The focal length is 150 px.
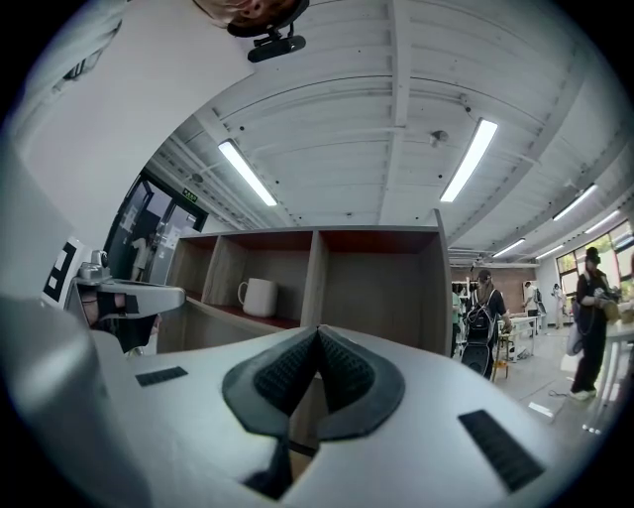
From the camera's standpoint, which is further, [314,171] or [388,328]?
[314,171]

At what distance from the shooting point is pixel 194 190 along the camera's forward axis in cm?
250.1

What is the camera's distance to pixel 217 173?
7.192 ft

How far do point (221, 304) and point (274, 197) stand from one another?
6.886ft

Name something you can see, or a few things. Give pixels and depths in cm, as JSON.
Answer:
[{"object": "mug", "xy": [260, 298], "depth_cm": 34.6}]

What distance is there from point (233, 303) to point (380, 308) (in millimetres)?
454

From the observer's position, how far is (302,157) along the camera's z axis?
1.892 meters

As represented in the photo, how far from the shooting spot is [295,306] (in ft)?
1.342

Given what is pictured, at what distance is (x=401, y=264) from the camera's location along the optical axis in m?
0.367

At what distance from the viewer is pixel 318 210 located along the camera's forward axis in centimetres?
314.4

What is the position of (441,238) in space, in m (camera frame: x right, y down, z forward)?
(0.234, -0.027, 0.238)

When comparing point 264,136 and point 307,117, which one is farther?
point 264,136

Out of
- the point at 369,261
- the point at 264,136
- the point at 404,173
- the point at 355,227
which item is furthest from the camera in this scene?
the point at 404,173

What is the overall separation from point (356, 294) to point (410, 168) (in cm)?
222.4

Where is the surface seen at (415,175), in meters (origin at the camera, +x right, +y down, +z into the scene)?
(1.418, -1.139, 1.819)

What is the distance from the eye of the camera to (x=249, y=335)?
0.413m

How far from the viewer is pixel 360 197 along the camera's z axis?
2567 millimetres

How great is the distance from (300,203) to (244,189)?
1174mm
